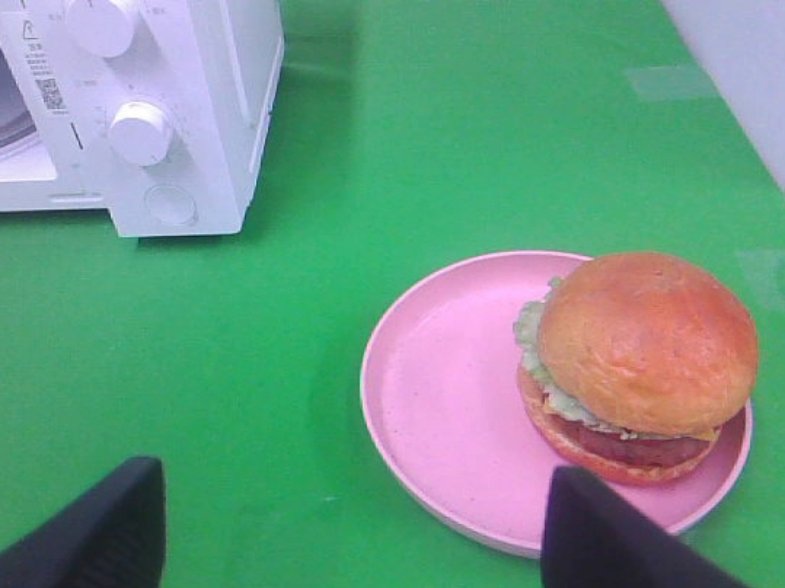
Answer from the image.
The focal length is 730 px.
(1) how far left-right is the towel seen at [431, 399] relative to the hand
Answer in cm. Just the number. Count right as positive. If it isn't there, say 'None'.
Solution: None
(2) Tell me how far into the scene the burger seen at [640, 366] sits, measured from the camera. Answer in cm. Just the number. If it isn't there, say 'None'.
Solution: 33.5
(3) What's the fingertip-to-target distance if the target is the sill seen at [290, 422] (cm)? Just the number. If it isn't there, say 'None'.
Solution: None
